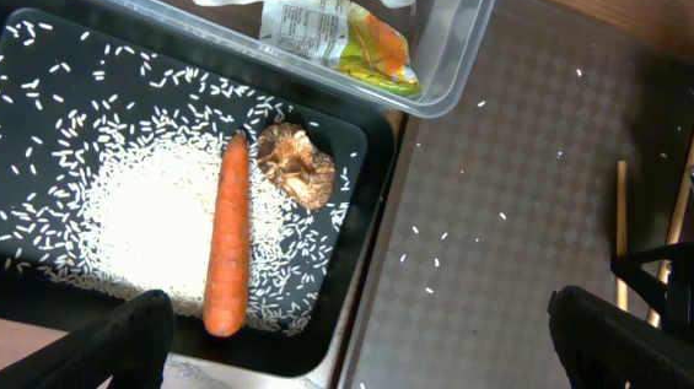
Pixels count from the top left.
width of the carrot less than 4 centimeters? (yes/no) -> Yes.
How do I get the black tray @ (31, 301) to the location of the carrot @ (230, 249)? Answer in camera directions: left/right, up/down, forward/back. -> 12.1 centimeters to the right, 3.0 centimeters up and 1.4 centimeters forward.
